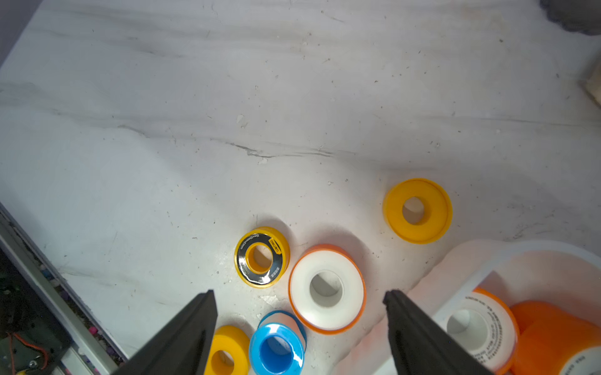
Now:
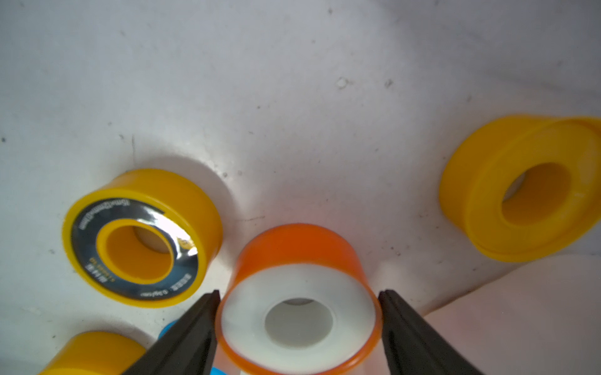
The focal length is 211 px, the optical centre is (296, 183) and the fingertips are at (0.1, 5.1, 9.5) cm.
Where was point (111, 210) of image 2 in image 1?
[252, 239]
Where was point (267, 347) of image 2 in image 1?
[312, 306]
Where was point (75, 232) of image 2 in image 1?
[239, 250]
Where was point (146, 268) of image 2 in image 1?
[261, 266]
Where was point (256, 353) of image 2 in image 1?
[306, 310]
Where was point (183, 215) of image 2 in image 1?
[277, 237]
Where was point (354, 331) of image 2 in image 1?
[354, 293]
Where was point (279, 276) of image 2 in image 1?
[314, 257]
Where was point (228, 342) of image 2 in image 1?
[293, 303]
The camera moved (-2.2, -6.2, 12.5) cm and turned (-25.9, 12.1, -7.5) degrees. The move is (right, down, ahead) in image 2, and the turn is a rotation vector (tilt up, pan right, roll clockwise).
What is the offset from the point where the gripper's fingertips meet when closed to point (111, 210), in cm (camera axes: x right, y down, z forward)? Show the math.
Match in image 1: (252, 239)
Lens distortion: small
Corrected for the turn = (252, 239) rotated by (25.9, -12.1, 7.5) degrees = (202, 132)
Shift in x = 202 - 111 = 91 px
Pixels from centre = 202 - 296 = -94 px
Depth = (focal length × move right - pixels from centre × move ahead) / shift = (211 × (-2.2) - (-94) × 12.5) / 91 = (-464.2 - (-1175)) / 91 = 710.8 / 91 = 7.8 cm
Right of the camera = (x - centre x) × depth / focal length = (111 - 296) × 7.8 / 211 = -6.8 cm
Down from the camera = (y - centre y) × depth / focal length = (210 - 183) × 7.8 / 211 = 1.0 cm
Offset = (right, down, depth) - fingertips = (-6.8, 1.0, 7.8) - (0.1, 5.1, 9.5) = (-6.9, -4.1, -1.7) cm
If I closed now, would that point be between the fingertips? no
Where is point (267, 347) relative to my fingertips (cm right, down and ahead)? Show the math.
Match in image 1: (312, 306)
Lens distortion: small
Corrected for the turn = (312, 306) rotated by (25.9, -12.1, 7.5) degrees = (259, 198)
Shift in y = 198 - 347 = -149 px
Pixels from centre = 198 - 183 = 15 px
Depth = (focal length × move down - pixels from centre × move ahead) / shift = (211 × (-6.2) - 15 × 12.5) / (-149) = (-1308.2 - 187.5) / (-149) = -1495.7 / (-149) = 10.0 cm
Right of the camera ≈ -1.4 cm
Down from the camera ≈ 7.3 cm
Offset = (right, down, depth) - fingertips = (-1.4, 7.3, 10.0) - (0.1, 5.1, 9.5) = (-1.5, 2.2, 0.5) cm
If I closed now, would that point be between the fingertips? no
